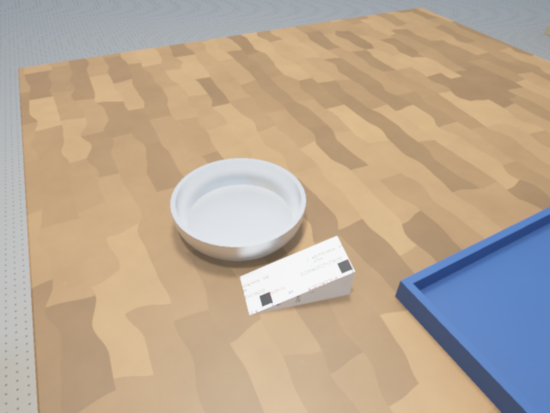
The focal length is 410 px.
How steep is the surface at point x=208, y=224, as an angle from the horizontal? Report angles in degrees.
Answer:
Around 0 degrees.
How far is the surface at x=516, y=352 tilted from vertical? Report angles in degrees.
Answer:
Around 90 degrees.
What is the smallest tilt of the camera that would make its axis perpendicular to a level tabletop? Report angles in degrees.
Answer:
Around 48 degrees.
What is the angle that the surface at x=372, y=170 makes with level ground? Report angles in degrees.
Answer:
Around 0 degrees.
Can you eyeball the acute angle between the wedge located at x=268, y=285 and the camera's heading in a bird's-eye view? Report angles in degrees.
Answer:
Around 75 degrees.
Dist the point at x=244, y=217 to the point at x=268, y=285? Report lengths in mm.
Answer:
Around 91 millimeters.
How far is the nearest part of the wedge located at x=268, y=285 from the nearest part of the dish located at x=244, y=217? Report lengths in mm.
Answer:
Around 10 millimeters.
